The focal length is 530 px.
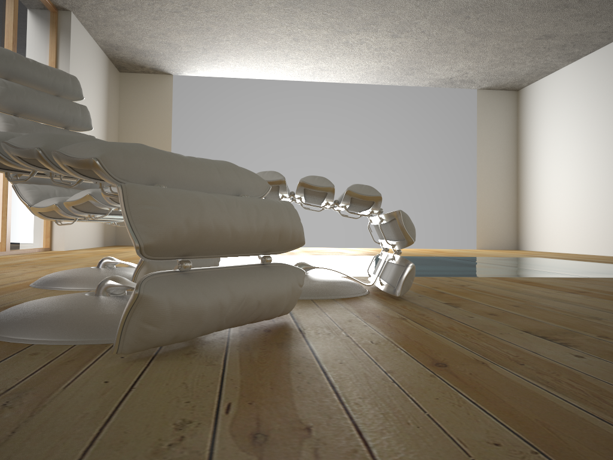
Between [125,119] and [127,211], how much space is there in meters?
7.13

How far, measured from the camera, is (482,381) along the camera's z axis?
80cm

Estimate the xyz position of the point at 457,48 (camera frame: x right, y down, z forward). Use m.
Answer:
(1.80, -1.98, 6.35)

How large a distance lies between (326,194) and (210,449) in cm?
129

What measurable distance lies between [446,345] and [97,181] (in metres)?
0.76

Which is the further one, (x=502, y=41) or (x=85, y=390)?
(x=502, y=41)

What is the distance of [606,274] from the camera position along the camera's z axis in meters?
3.14

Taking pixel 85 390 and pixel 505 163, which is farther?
pixel 505 163

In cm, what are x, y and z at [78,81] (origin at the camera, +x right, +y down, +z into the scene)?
(-110, -64, 256)

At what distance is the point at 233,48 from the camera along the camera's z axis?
648 cm

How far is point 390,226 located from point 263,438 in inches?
51.8

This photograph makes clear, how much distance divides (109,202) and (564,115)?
6.64 meters

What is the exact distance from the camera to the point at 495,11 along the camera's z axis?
5282 millimetres

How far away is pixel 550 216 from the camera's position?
726 cm

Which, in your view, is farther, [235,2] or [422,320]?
[235,2]

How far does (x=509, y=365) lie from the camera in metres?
0.91

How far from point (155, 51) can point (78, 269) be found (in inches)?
202

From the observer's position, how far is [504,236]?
8097 mm

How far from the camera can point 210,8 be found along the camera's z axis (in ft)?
17.4

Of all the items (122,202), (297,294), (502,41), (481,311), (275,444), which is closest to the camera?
(275,444)

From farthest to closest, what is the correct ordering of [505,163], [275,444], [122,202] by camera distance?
[505,163], [122,202], [275,444]

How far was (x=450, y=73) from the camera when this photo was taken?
7.37m

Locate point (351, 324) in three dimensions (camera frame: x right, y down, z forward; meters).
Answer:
(0.11, 0.27, 1.28)
